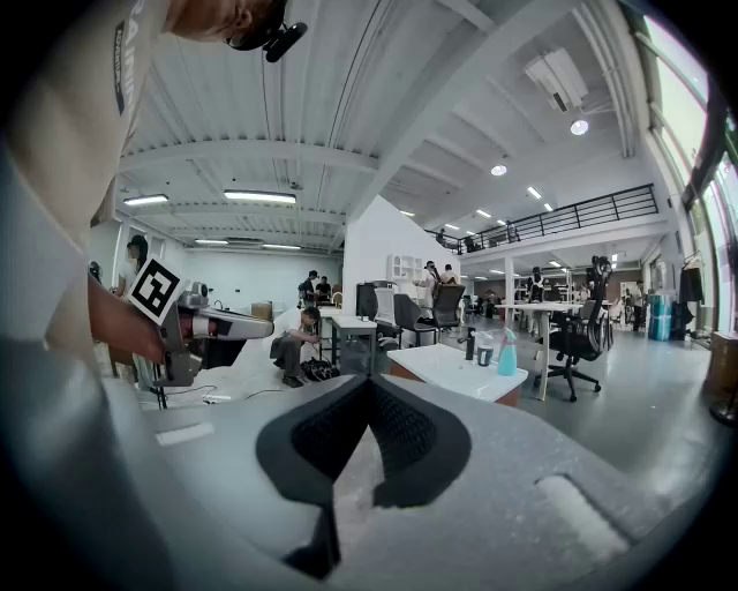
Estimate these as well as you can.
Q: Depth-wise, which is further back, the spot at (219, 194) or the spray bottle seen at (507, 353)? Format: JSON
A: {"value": "spot at (219, 194)"}
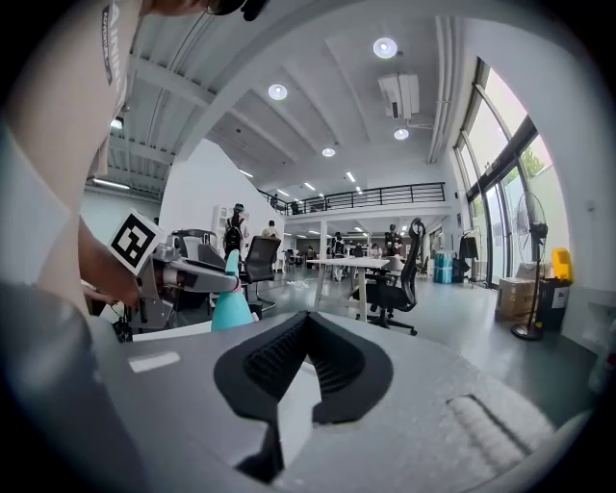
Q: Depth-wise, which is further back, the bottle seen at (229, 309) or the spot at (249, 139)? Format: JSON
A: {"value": "spot at (249, 139)"}
